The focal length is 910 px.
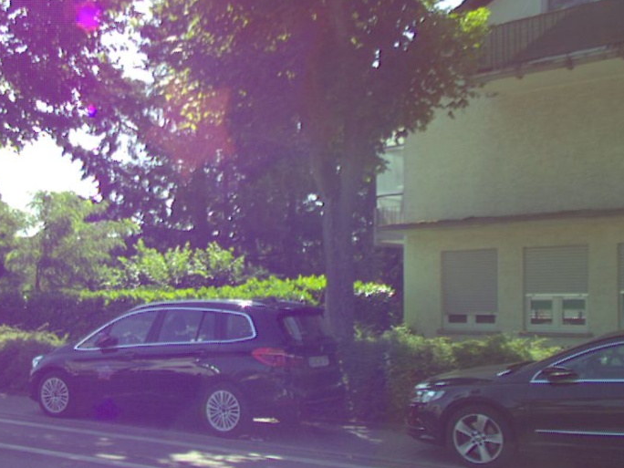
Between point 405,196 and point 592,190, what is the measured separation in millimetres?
5052

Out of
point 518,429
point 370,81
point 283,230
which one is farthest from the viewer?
point 283,230

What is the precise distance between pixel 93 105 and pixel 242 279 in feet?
27.8

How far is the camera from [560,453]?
9.05 meters

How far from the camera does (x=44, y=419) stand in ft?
39.7

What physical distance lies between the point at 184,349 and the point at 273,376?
44.3 inches

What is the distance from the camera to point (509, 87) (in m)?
20.2

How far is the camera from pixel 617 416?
8813 mm

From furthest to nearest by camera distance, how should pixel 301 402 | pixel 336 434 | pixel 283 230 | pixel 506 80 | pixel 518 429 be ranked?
pixel 283 230 > pixel 506 80 > pixel 336 434 > pixel 301 402 > pixel 518 429

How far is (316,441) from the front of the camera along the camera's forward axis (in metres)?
10.8

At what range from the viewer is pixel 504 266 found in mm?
20463

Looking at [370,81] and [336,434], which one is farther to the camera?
[370,81]

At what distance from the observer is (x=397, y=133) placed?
13186 millimetres

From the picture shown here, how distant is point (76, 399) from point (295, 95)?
5117 millimetres

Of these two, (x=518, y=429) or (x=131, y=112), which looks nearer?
(x=518, y=429)

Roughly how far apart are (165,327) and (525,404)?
4426 millimetres

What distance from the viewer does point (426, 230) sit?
20.6 metres

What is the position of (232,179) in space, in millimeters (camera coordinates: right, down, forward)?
(-3296, -2181, 37586)

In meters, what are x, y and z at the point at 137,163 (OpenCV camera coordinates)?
(-7.43, -2.94, 38.45)

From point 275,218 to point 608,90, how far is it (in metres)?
16.4

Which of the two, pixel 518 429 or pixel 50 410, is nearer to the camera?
pixel 518 429

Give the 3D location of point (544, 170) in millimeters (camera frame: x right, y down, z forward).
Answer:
(4485, -1224, 20150)

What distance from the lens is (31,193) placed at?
21966 mm
